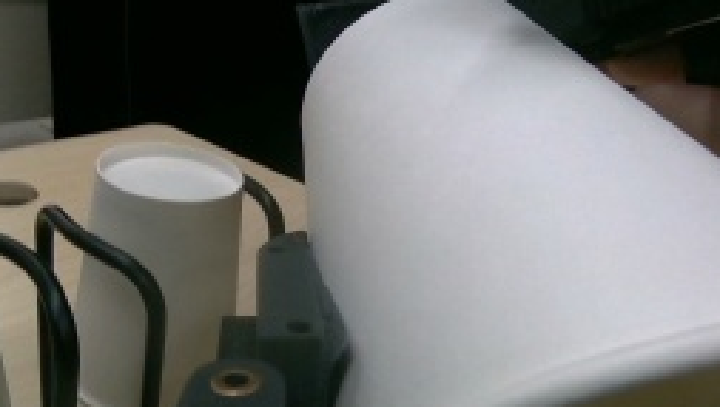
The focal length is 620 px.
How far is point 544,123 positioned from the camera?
8.7 centimetres

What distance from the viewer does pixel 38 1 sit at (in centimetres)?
167.2

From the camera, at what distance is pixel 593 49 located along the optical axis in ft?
0.608

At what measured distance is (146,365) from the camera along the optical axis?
7.69 inches

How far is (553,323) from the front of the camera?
6.4 centimetres

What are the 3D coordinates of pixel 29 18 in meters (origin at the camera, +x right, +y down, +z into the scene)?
(-0.933, -0.528, 1.662)

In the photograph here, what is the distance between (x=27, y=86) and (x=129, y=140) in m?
1.340

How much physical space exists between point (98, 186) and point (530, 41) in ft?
0.498

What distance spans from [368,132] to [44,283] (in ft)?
0.369

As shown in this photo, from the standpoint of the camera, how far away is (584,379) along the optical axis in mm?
59

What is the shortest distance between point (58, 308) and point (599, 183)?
0.460ft

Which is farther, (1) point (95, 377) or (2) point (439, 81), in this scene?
(1) point (95, 377)

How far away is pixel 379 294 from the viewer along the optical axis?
82mm

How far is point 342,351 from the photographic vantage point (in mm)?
80

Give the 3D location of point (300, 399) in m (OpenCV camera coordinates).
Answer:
(-0.008, 0.025, 0.076)

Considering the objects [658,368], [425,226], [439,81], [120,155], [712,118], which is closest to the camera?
[658,368]

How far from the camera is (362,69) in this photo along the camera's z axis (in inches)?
5.01

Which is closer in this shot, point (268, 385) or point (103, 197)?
point (268, 385)

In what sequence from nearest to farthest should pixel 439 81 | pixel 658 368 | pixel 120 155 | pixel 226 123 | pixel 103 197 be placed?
pixel 658 368, pixel 439 81, pixel 103 197, pixel 120 155, pixel 226 123

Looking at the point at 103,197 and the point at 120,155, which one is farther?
the point at 120,155

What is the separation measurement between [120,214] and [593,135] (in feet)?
0.519

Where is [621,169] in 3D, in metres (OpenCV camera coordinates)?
(0.030, -0.004, 0.078)
